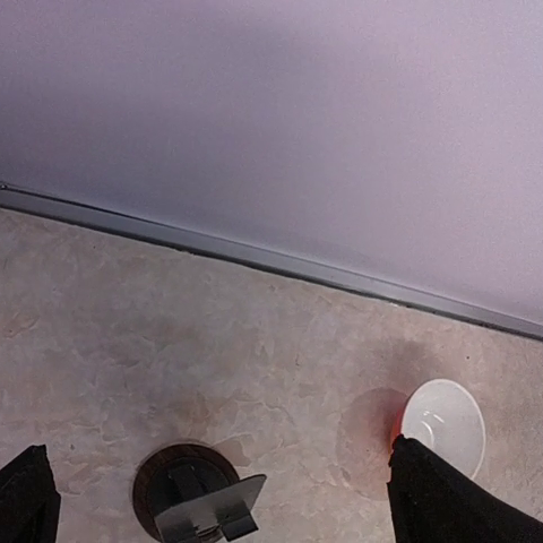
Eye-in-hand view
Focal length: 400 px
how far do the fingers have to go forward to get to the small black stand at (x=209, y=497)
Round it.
Roughly 6 cm

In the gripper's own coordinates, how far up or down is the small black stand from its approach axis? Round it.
Down 10 cm

